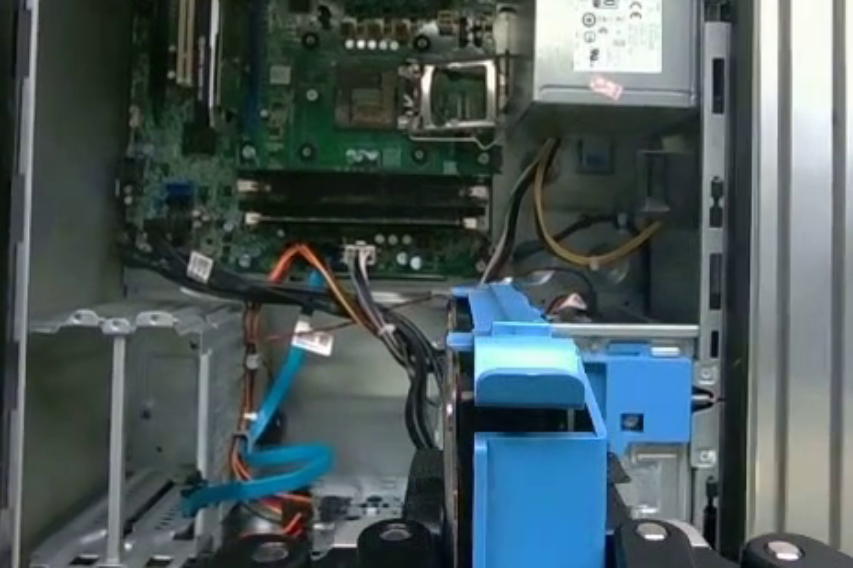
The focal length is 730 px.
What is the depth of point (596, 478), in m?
0.110
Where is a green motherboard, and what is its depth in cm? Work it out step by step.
Position in the image: (313, 72)
Edges: (133, 83), (496, 105)
Size in the image = √((496 − 133)² + (105 − 83)²) = 364 px
Physical size ≈ 24.2 cm
Distance = focal length × physical size / size in the image = 730 × 24.2 / 364 = 48.5 cm
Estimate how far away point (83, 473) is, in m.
0.431
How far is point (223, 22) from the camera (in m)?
0.416
